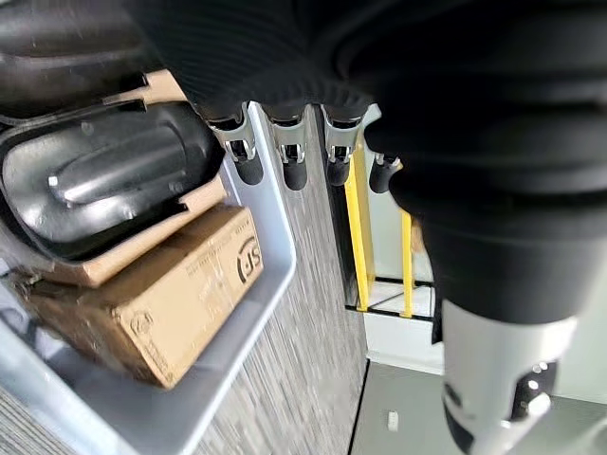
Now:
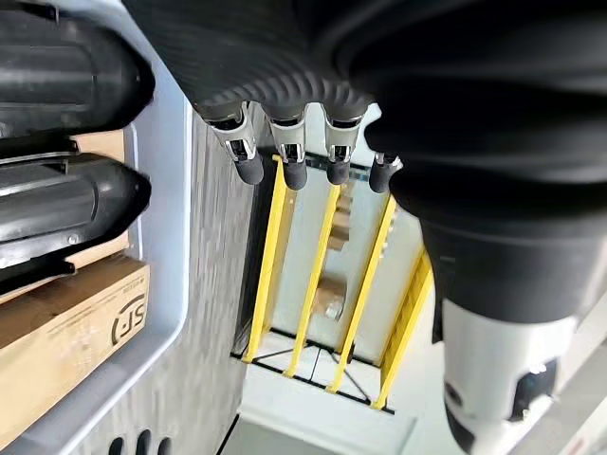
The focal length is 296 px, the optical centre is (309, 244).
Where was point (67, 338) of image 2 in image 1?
[204, 276]
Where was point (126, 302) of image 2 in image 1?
[241, 243]
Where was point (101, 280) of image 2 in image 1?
[213, 224]
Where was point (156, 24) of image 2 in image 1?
on the gripper
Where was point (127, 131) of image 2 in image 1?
hidden
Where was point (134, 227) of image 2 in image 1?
[223, 174]
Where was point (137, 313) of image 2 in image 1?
[254, 254]
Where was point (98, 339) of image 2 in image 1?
[229, 278]
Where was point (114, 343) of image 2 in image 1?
[243, 282]
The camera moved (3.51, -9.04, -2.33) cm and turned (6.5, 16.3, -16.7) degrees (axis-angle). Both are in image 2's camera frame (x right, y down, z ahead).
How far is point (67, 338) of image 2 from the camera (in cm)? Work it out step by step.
Match in image 1: (204, 276)
Lens distortion: small
With the camera's turn undone = (204, 276) rotated by (-6.5, -16.3, 16.7) degrees = (82, 267)
Parallax in y = 267 − 338 = -71 px
Pixels from centre = 267 − 244 = 23 px
Depth = (focal length × move down − pixels from centre × move ahead) / parallax = (296 × (-9.04) − 23 × (-2.33)) / (-71) = (-2675.84 − (-53.59)) / (-71) = -2622.25 / (-71) = 36.9 cm
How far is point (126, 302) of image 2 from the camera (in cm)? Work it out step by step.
Match in image 1: (241, 243)
Lens distortion: small
With the camera's turn undone = (241, 243) rotated by (-6.5, -16.3, 16.7) degrees = (143, 243)
Parallax in y = 243 − 302 = -59 px
Pixels from centre = 243 − 244 = -1 px
Depth = (focal length × move down − pixels from centre × move ahead) / parallax = (296 × (-9.04) − (-1) × (-2.33)) / (-59) = (-2675.84 − 2.33) / (-59) = -2678.17 / (-59) = 45.4 cm
